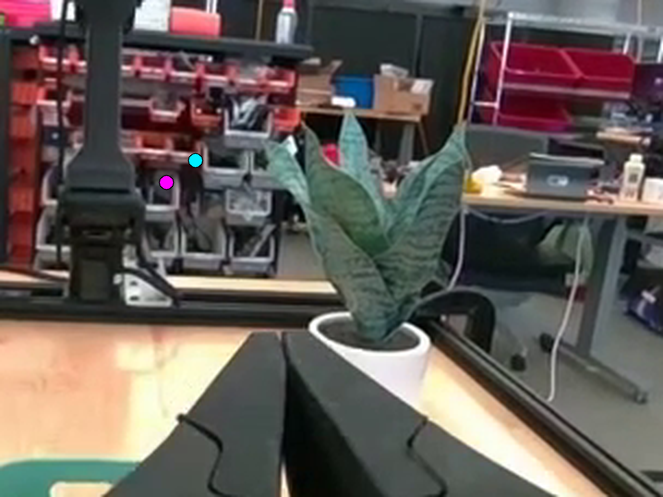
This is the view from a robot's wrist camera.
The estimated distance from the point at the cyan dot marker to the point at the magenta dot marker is 13 centimeters.
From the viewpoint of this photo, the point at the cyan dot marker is 231 centimeters away.
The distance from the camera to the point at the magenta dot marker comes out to 235 centimeters.
